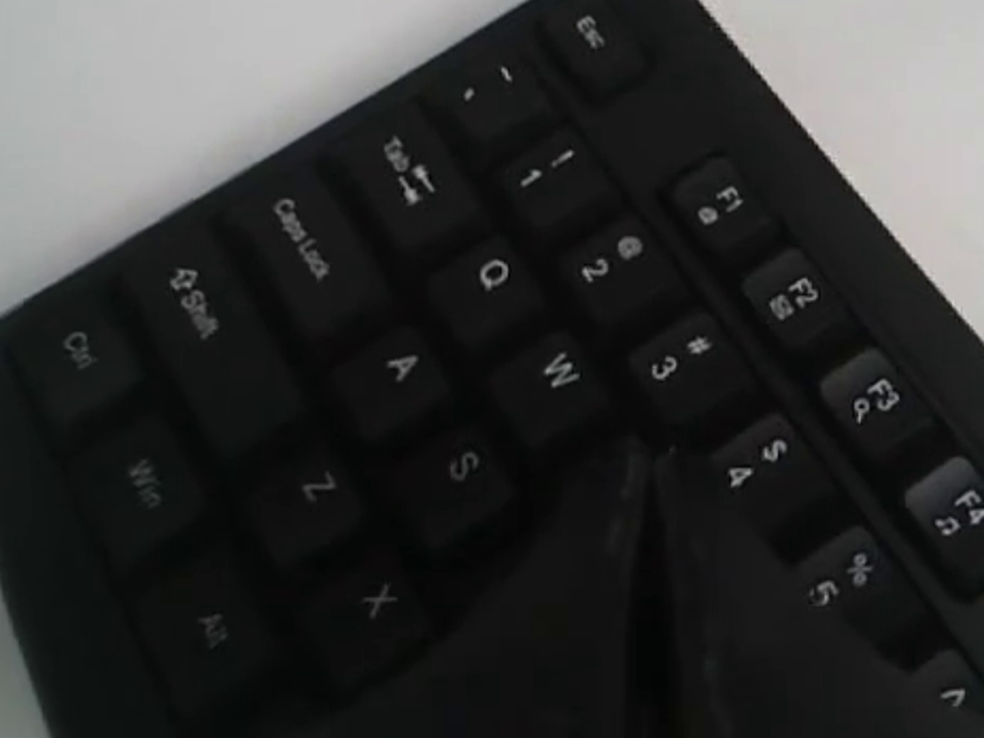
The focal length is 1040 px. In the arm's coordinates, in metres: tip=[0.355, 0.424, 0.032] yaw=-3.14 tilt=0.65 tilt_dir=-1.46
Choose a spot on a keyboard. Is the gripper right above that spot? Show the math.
Keyboard: at (264, 447)
Going straight down, the gripper lands at: (658, 589)
Offset right in the picture ≈ -0.058 m
Offset up in the picture ≈ 0.019 m
Picture right, in the arm's axes = (cos(yaw), sin(yaw)) = (cos(-3.14), sin(-3.14)) = (-1.000, -0.002)
Picture up, in the arm's axes = (-sin(yaw), cos(yaw)) = (0.002, -1.000)
Move = offset right · picture right + offset up · picture up = -0.058 · (-1.000, -0.002) + 0.019 · (0.002, -1.000) = (0.058, -0.019) m
Goal = tip + move = (0.355, 0.424) + (0.058, -0.019) = (0.413, 0.405) m
Length of the move = √(0.058² + (-0.019)²) = 0.061 m
Lined up (within 0.02 m)? 0.061 ≥ 0.02, so no
